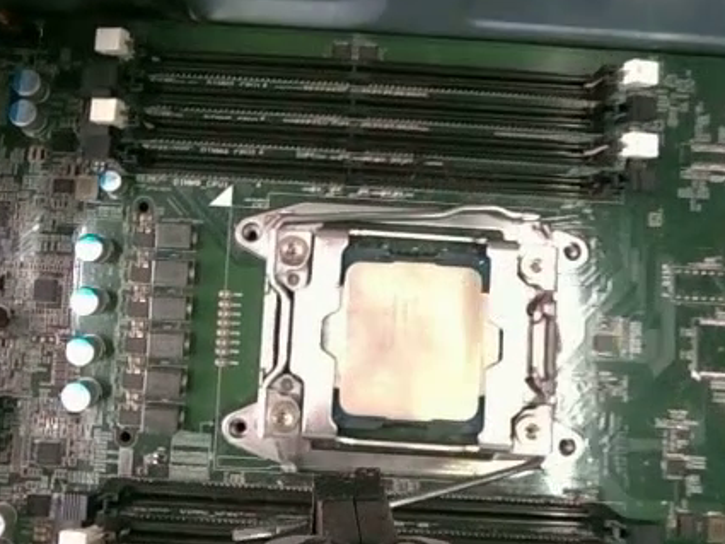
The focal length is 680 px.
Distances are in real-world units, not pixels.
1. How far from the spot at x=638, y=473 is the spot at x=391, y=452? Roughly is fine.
about 7 cm
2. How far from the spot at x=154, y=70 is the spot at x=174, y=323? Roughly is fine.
about 7 cm
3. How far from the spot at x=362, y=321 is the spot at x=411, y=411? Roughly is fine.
about 3 cm
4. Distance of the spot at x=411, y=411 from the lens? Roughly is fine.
about 19 cm
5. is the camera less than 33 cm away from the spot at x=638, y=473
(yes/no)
yes
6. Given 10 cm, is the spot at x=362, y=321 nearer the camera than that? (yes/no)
no
